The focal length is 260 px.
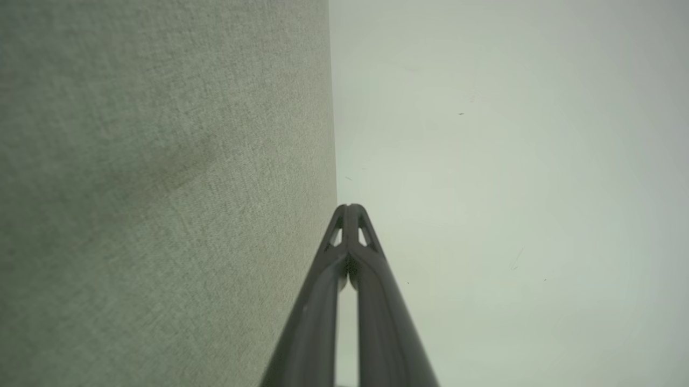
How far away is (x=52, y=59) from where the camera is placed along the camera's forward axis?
0.239 ft

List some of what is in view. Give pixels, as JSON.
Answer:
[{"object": "wall", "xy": [511, 188]}]

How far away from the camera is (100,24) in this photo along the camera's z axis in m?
0.084

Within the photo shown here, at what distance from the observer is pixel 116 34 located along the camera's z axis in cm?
8.9

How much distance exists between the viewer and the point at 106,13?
0.085 m

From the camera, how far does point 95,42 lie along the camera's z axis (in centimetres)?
8.3
